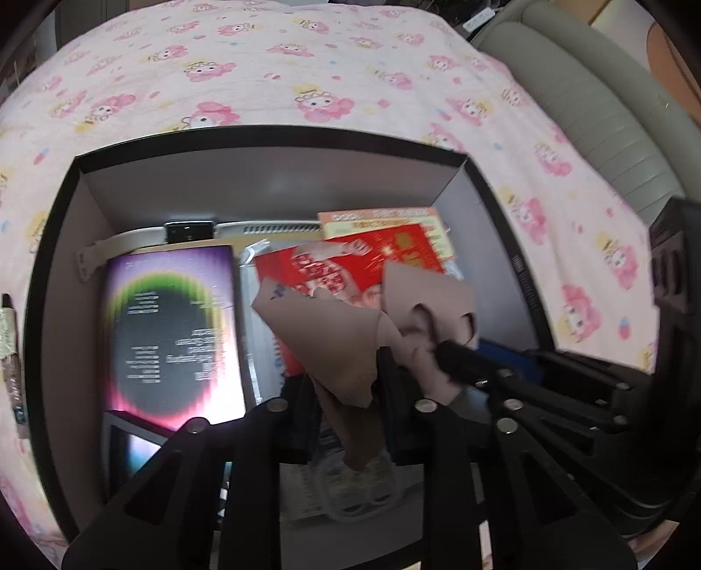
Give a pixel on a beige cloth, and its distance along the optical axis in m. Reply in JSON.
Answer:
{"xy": [346, 346], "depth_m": 0.115}

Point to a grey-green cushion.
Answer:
(591, 109)

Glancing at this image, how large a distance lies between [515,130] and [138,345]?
1.939 ft

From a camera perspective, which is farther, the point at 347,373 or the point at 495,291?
the point at 495,291

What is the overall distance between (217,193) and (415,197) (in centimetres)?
16.2

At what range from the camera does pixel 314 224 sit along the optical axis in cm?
20.9

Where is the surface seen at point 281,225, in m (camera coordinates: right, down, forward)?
(-0.052, -0.051, 0.205)

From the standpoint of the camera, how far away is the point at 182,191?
15.0 cm

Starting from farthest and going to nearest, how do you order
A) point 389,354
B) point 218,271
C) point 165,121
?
1. point 165,121
2. point 218,271
3. point 389,354

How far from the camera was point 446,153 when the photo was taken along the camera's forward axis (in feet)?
0.582

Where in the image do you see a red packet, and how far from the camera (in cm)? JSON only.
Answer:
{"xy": [350, 267], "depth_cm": 18.3}

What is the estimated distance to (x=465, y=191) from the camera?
0.197 meters

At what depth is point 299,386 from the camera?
9.3cm

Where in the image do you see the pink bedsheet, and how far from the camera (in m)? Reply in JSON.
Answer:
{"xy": [306, 66], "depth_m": 0.321}

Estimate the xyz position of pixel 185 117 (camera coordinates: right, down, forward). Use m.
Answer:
(-0.186, -0.197, 0.220)

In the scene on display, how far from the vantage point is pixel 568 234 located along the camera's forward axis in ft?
0.966

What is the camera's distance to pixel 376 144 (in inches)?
6.32

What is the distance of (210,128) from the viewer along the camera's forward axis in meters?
0.118

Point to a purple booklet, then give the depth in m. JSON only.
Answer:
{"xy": [175, 324], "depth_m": 0.136}

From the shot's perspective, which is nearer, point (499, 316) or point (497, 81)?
point (499, 316)

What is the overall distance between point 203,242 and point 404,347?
0.505 feet

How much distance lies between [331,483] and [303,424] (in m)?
0.081
